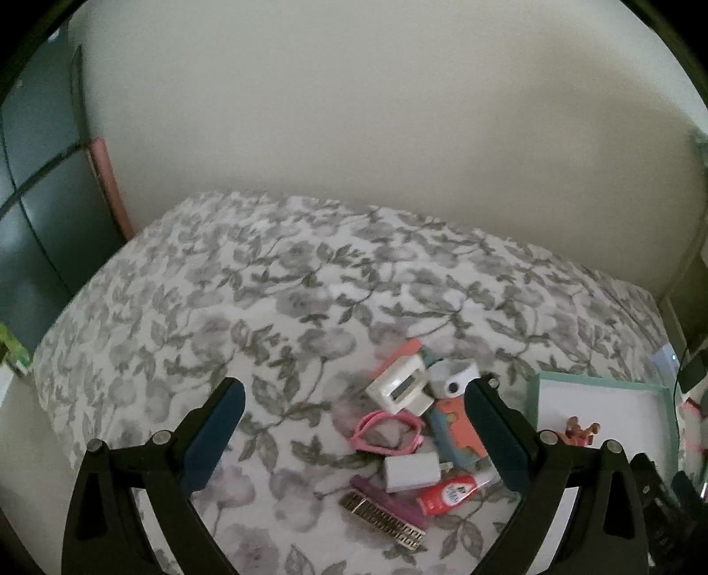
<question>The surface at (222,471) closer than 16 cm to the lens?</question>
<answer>No.</answer>
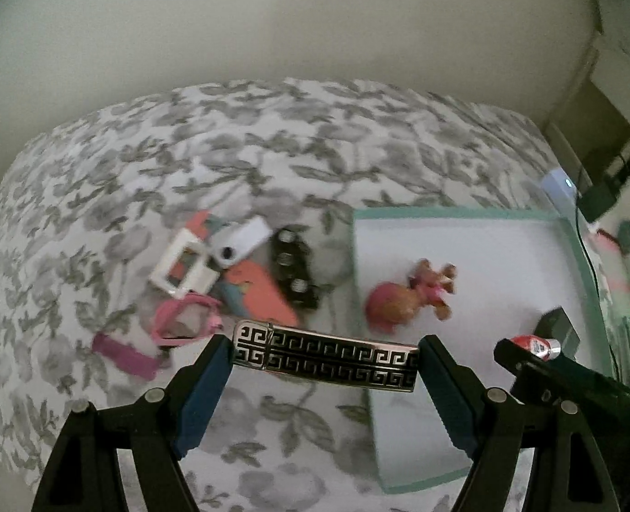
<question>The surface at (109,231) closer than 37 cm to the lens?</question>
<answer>Yes.</answer>
